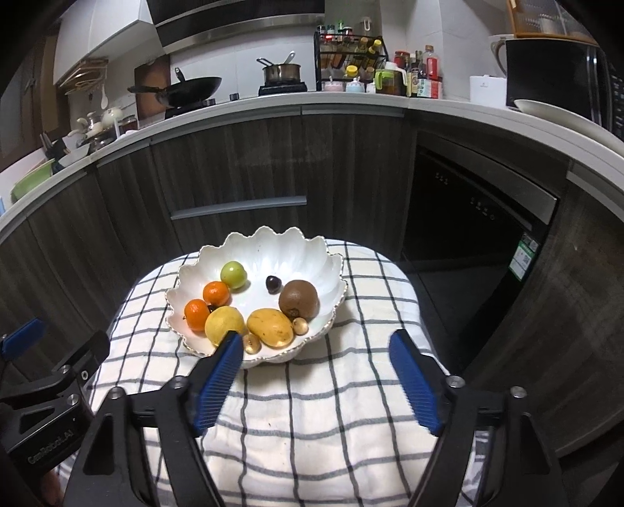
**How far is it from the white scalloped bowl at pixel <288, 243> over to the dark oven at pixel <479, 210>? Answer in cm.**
43.9 cm

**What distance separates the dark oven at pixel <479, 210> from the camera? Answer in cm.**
45.0 cm.

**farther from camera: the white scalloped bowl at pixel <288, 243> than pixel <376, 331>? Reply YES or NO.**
YES.

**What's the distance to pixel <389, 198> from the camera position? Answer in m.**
About 0.899 m from the camera.

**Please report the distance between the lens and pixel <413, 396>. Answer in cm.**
8.2 cm or so.

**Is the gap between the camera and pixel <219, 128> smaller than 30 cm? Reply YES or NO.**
NO.

